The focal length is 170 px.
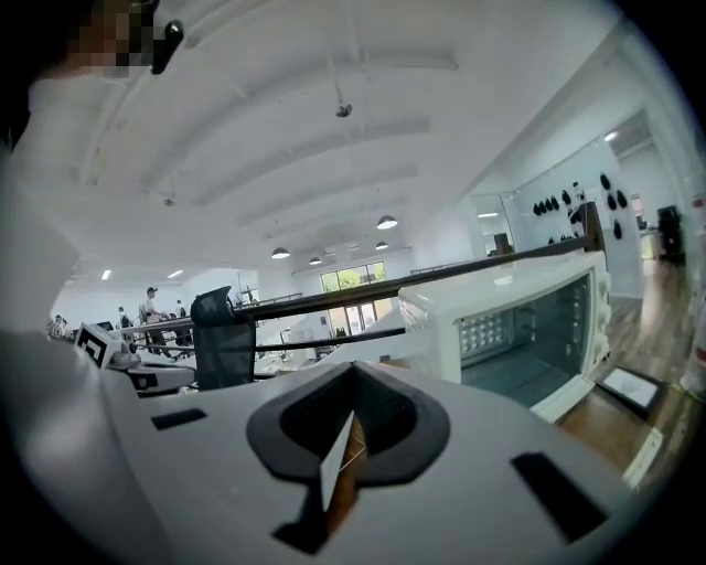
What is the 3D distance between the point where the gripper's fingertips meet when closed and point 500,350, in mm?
489

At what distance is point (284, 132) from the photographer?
2.133m

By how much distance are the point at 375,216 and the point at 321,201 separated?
207.1 cm

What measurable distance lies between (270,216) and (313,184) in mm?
1731

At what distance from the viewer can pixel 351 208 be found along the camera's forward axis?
4.778 m

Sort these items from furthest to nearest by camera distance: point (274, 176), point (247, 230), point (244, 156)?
point (247, 230), point (274, 176), point (244, 156)

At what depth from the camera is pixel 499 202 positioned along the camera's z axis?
2909mm

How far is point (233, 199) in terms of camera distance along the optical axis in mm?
3323

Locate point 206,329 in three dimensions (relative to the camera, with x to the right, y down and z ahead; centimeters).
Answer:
(-73.3, 25.5, 66.1)

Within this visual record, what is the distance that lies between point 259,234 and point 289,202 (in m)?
1.859

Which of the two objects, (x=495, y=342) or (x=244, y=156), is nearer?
(x=495, y=342)

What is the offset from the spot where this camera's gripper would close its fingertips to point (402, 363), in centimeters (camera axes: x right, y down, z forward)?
(17.9, 23.9, 41.5)

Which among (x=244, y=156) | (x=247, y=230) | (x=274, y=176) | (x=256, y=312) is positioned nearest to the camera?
(x=256, y=312)

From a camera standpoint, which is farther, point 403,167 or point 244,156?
point 403,167

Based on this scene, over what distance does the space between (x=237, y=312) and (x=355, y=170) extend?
3.783 metres

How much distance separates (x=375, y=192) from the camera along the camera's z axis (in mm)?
4229

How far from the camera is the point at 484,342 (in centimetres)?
37.3

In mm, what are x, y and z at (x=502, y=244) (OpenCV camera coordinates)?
(2074, -476, 1802)

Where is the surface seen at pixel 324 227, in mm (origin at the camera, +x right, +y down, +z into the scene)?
(-961, -1806, 5683)

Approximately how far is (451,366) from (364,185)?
448.2cm

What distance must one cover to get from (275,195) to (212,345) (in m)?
4.031

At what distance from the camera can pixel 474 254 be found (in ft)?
9.120

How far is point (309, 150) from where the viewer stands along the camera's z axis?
2.635m

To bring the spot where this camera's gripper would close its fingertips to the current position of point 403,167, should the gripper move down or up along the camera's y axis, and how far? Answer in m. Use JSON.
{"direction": "up", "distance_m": 2.675}

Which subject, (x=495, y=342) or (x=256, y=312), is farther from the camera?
(x=256, y=312)

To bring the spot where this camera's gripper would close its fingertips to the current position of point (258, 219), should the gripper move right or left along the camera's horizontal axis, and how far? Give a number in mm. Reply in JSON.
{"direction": "left", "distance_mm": 2718}

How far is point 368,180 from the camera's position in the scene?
3739mm
